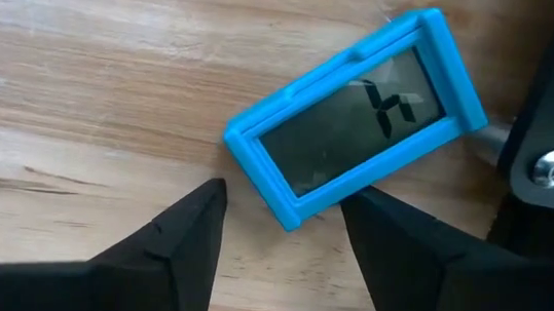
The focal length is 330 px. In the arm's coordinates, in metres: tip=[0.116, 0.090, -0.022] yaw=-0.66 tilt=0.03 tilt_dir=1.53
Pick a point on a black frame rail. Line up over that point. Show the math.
Black frame rail: pixel (545, 103)
Where the gripper would land: (289, 189)
Error right in the picture ≈ 0.057 m
Error up in the picture ≈ 0.034 m
Picture right, in the arm's axes = (cos(yaw), sin(yaw)) = (cos(-0.66), sin(-0.66)) = (0.790, -0.613)
Picture up, in the arm's axes = (-sin(yaw), cos(yaw)) = (0.613, 0.790)
Move = error right · picture right + error up · picture up = 0.057 · (0.790, -0.613) + 0.034 · (0.613, 0.790) = (0.066, -0.008) m
Goal = tip + move = (0.116, 0.090) + (0.066, -0.008) = (0.182, 0.082) m
Length of the move = √(0.066² + (-0.008)²) = 0.066 m
Already lined up (within 0.02 m)? 0.066 ≥ 0.02, so no
